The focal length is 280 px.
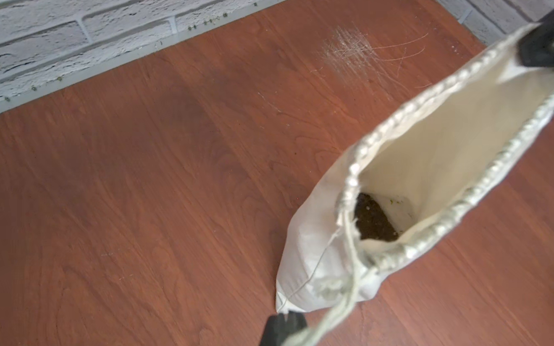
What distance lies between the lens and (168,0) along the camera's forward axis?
477 millimetres

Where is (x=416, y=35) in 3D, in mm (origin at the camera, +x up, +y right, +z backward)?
(274, 299, -584)

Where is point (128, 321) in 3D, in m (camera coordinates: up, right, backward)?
(-0.163, -0.174, -0.346)

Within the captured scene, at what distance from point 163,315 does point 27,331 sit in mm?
144

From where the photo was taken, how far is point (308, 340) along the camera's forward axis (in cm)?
7.9

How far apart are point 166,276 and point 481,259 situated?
0.45 meters

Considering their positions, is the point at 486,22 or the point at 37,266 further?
the point at 486,22

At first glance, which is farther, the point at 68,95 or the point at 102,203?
the point at 68,95

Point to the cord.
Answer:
(334,317)

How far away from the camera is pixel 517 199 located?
1.527 ft

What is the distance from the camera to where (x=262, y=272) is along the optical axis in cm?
38.0

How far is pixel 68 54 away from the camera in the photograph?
44.9 cm

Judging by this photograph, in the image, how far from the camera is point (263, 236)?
39.8 centimetres

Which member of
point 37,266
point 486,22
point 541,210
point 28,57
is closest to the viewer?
point 37,266

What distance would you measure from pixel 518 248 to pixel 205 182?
0.49 meters

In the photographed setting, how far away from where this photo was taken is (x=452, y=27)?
0.61 meters

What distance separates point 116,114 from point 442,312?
0.55m

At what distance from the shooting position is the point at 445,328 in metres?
0.38
